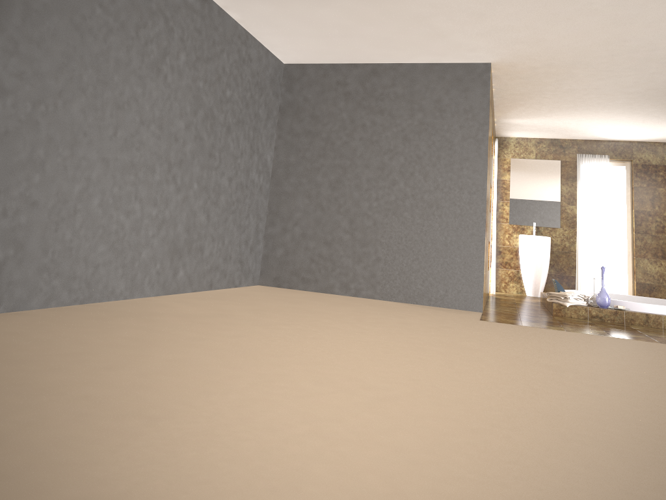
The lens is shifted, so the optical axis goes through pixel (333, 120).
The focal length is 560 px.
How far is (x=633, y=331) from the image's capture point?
16.3 feet

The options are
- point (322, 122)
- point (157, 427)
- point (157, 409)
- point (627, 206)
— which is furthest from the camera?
point (627, 206)

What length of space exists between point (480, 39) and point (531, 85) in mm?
1587

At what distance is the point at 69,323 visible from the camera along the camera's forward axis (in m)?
2.85

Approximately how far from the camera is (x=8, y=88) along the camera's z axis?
9.68ft

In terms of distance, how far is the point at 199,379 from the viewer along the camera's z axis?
2012mm

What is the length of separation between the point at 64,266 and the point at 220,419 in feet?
7.15

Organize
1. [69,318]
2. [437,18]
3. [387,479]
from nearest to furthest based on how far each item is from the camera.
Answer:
[387,479] < [69,318] < [437,18]

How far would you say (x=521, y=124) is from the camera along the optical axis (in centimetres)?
844

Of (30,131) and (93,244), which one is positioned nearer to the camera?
(30,131)

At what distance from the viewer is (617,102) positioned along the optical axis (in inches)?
270

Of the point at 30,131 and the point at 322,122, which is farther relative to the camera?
the point at 322,122

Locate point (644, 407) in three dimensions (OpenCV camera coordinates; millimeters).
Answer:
(1222, 1127, 2208)

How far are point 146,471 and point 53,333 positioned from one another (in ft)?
5.33

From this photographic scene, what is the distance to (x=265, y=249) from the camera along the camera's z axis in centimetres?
612

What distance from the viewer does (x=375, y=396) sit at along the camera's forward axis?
2.01 meters

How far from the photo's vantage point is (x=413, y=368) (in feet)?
8.30

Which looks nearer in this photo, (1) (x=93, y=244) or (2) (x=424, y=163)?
(1) (x=93, y=244)

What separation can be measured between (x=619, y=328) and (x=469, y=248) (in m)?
1.46

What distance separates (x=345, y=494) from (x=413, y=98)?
501 cm

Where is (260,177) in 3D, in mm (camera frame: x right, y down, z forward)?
(-776, 608, 6018)

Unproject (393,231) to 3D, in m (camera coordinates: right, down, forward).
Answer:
(0.62, 1.14, 5.77)

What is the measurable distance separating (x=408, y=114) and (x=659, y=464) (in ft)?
14.9
